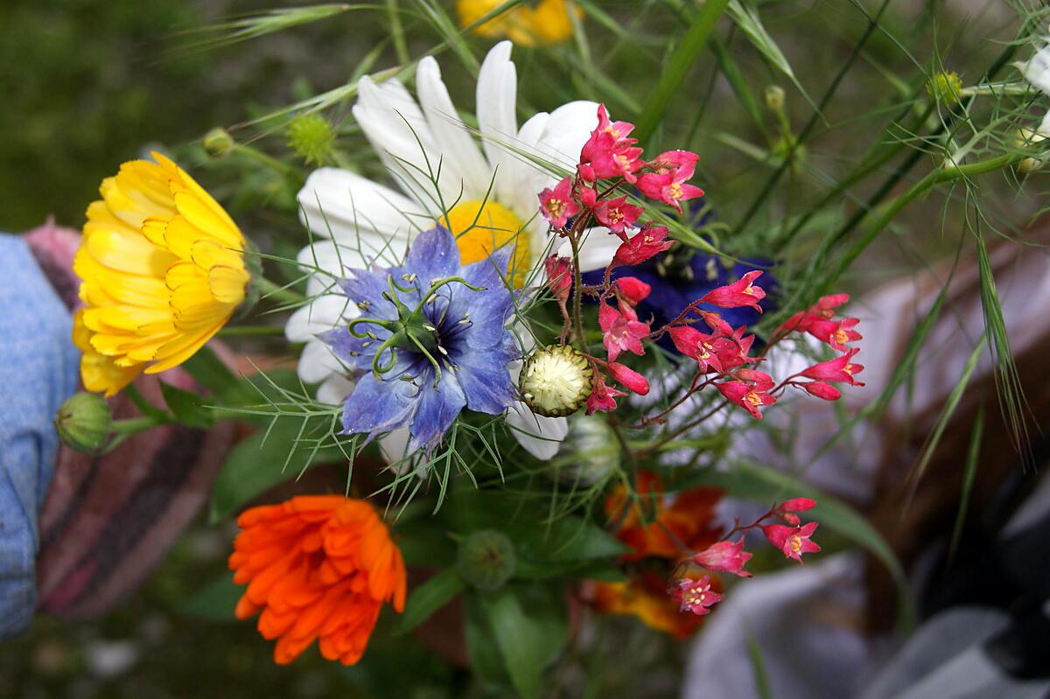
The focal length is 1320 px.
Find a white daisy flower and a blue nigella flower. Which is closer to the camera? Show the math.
White daisy flower: at (434, 192), depth ≈ 27.5 cm
Blue nigella flower: at (426, 342), depth ≈ 24.3 cm
Comparison: 24.3 < 27.5
Closer: blue nigella flower
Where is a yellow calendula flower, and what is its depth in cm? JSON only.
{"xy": [152, 273], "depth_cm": 26.8}
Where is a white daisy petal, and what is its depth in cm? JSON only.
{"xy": [499, 115], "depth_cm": 25.0}
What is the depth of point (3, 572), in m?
0.345
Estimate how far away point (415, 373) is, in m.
0.243
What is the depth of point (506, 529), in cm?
30.1
